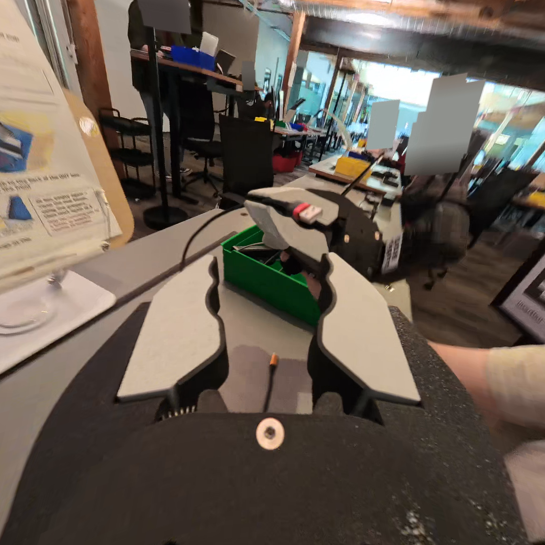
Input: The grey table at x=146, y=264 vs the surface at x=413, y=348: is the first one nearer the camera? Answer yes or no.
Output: No.
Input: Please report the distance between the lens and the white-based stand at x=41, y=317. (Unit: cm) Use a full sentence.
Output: The white-based stand at x=41, y=317 is at a depth of 39.1cm.
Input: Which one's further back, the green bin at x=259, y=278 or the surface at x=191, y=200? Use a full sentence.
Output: Between the green bin at x=259, y=278 and the surface at x=191, y=200, the one lying at greater depth is the surface at x=191, y=200.
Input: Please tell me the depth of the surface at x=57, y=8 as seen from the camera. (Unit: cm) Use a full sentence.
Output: The surface at x=57, y=8 sits 296.2cm from the camera.
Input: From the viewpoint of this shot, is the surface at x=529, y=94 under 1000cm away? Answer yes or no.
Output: Yes.
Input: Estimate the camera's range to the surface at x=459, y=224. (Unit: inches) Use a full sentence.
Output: The distance from the camera to the surface at x=459, y=224 is 6.6in.
